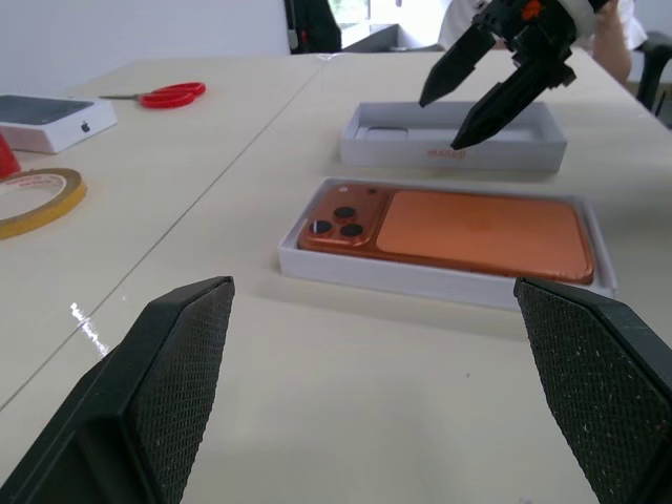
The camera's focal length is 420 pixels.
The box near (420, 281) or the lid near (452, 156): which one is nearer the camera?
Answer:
box
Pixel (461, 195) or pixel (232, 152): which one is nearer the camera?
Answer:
pixel (461, 195)
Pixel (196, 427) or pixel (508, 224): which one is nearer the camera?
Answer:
pixel (196, 427)
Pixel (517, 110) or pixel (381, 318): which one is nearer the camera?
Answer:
pixel (381, 318)
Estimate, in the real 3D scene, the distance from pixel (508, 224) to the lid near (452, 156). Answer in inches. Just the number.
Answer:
4.4
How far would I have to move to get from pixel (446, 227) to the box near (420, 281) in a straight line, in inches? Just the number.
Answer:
1.7
